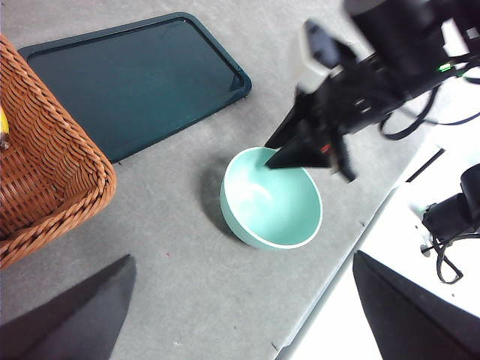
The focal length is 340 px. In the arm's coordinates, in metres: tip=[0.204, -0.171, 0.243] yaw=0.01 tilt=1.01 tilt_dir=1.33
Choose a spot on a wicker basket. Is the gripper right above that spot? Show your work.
Wicker basket: pixel (58, 180)
Spot straight below the gripper: (152, 353)
Error right in the picture ≈ -0.109 m
Error up in the picture ≈ 0.130 m
Picture right, in the arm's axes = (cos(yaw), sin(yaw)) = (cos(0.01), sin(0.01)) = (1.000, 0.010)
Picture up, in the arm's axes = (-sin(yaw), cos(yaw)) = (-0.010, 1.000)
Move = error right × picture right + error up × picture up = -0.109 × (1.000, 0.010) + 0.130 × (-0.010, 1.000) = (-0.110, 0.129) m
Goal = tip + move = (0.204, -0.171) + (-0.110, 0.129) = (0.094, -0.042) m
Distance to move = √((-0.110)² + 0.129²) = 0.170 m
Lined up (within 0.02 m)? 0.170 ≥ 0.02, so no
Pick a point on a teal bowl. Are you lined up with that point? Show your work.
Teal bowl: pixel (271, 206)
Spot straight below the gripper: (152, 353)
Error right in the picture ≈ 0.118 m
Error up in the picture ≈ 0.168 m
Picture right, in the arm's axes = (cos(yaw), sin(yaw)) = (cos(0.01), sin(0.01)) = (1.000, 0.010)
Picture up, in the arm's axes = (-sin(yaw), cos(yaw)) = (-0.010, 1.000)
Move = error right × picture right + error up × picture up = 0.118 × (1.000, 0.010) + 0.168 × (-0.010, 1.000) = (0.116, 0.169) m
Goal = tip + move = (0.204, -0.171) + (0.116, 0.169) = (0.320, -0.002) m
Distance to move = √(0.116² + 0.169²) = 0.205 m
Lined up (within 0.02 m)? 0.205 ≥ 0.02, so no
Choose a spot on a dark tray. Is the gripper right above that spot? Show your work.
Dark tray: pixel (136, 82)
Spot straight below the gripper: (152, 353)
Error right in the picture ≈ -0.069 m
Error up in the picture ≈ 0.292 m
Picture right, in the arm's axes = (cos(yaw), sin(yaw)) = (cos(0.01), sin(0.01)) = (1.000, 0.010)
Picture up, in the arm's axes = (-sin(yaw), cos(yaw)) = (-0.010, 1.000)
Move = error right × picture right + error up × picture up = -0.069 × (1.000, 0.010) + 0.292 × (-0.010, 1.000) = (-0.072, 0.291) m
Goal = tip + move = (0.204, -0.171) + (-0.072, 0.291) = (0.132, 0.120) m
Distance to move = √((-0.072)² + 0.291²) = 0.300 m
Lined up (within 0.02 m)? 0.300 ≥ 0.02, so no
